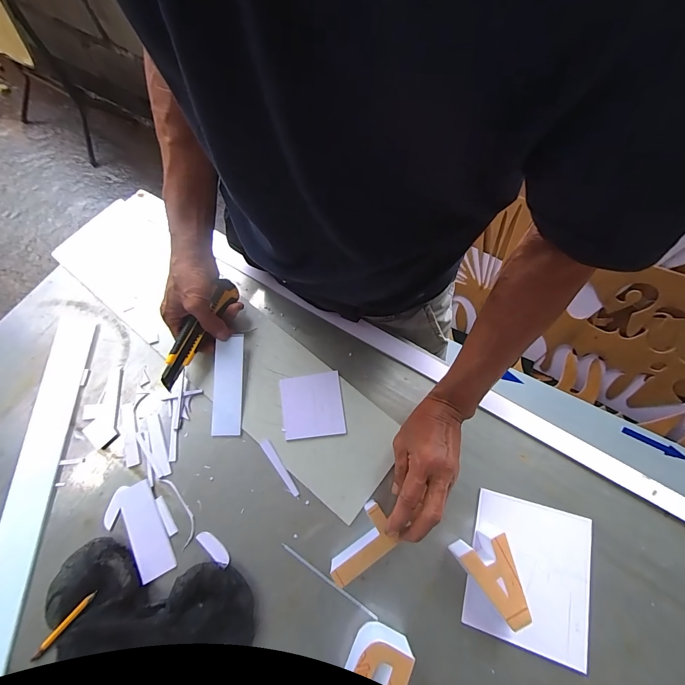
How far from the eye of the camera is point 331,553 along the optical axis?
0.394m

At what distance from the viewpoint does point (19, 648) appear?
0.361 metres

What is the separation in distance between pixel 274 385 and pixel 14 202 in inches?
74.03

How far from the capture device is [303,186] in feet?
0.823

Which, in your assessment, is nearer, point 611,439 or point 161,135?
point 161,135

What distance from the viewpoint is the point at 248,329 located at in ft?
1.573

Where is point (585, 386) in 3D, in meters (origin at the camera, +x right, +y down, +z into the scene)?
(0.860, 0.157, 1.155)

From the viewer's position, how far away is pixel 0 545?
1.270 ft

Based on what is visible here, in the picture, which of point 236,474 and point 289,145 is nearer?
point 289,145

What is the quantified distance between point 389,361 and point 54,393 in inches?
18.23

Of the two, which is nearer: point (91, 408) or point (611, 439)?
point (91, 408)

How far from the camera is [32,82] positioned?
5.494 feet

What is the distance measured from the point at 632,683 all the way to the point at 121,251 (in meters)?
0.869

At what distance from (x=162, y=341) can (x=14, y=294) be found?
1.430m

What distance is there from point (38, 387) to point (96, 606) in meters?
0.291

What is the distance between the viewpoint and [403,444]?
0.386m

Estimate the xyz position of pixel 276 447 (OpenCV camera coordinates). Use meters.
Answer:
(-0.086, 0.138, 0.429)

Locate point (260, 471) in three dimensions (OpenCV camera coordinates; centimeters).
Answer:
(-10.7, 16.7, 42.4)

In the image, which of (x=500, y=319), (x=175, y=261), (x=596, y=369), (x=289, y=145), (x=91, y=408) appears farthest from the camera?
(x=596, y=369)

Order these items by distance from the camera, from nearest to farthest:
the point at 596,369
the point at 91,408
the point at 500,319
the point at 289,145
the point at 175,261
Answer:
the point at 289,145, the point at 500,319, the point at 175,261, the point at 91,408, the point at 596,369

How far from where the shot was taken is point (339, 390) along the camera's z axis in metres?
0.454

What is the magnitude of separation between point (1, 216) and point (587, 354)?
2452 mm

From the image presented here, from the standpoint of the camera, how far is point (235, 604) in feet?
1.187
